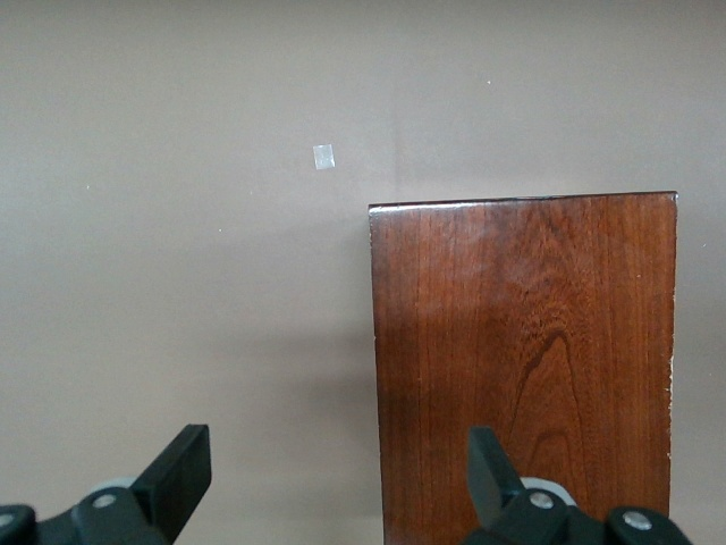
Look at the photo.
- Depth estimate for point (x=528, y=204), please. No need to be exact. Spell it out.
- Thirty-six centimetres.
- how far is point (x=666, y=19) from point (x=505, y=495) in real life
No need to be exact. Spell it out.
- Sixty-seven centimetres.
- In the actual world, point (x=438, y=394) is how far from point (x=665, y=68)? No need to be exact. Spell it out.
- Fifty-one centimetres.
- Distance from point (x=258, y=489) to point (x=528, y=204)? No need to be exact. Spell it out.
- Fifty-three centimetres.
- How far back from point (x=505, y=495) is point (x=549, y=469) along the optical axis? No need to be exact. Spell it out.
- Twenty-eight centimetres.
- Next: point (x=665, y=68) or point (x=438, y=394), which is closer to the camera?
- Point (x=438, y=394).
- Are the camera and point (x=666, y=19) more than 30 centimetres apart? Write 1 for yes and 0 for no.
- 1
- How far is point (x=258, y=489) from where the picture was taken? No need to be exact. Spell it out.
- Sixty-two centimetres.
